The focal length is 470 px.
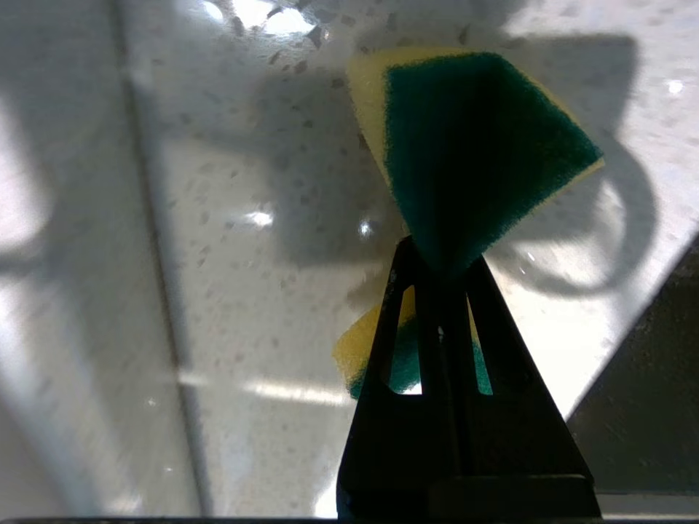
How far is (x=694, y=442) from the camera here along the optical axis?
292 millimetres

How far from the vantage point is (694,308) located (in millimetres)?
393

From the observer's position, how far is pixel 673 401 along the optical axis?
1.043ft

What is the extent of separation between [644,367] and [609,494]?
4.85 inches

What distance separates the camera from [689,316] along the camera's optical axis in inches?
15.17

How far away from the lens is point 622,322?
0.490 ft

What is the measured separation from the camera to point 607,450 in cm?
28.4

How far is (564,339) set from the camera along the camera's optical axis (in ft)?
0.50

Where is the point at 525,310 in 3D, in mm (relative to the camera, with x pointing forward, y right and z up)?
(147, 57, -16)

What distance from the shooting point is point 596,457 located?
0.28 m

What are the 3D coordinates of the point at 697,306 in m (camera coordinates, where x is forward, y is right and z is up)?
(0.394, 0.315, -0.040)
